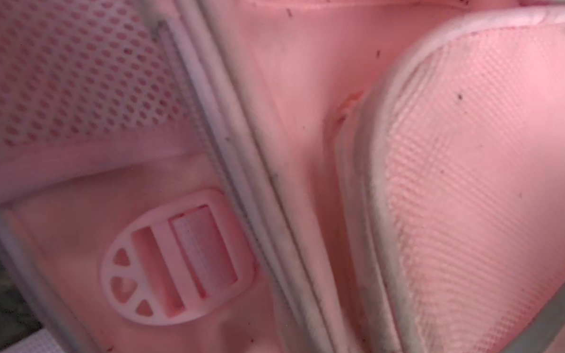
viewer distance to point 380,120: 0.070 m
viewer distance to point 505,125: 0.084 m
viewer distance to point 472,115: 0.078 m
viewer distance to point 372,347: 0.077 m
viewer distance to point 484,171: 0.079 m
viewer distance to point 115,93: 0.094 m
